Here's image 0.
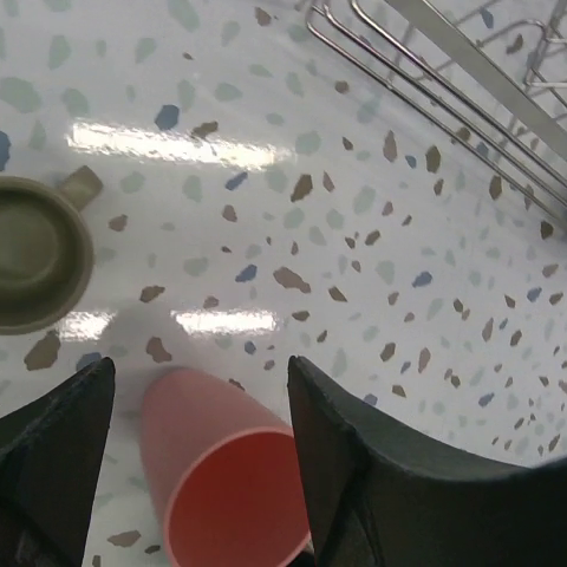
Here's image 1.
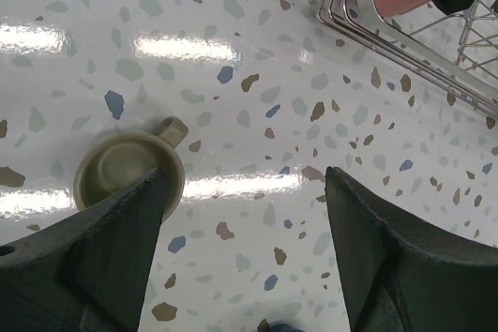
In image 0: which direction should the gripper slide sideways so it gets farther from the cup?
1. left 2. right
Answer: 2
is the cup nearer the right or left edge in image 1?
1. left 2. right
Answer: 1
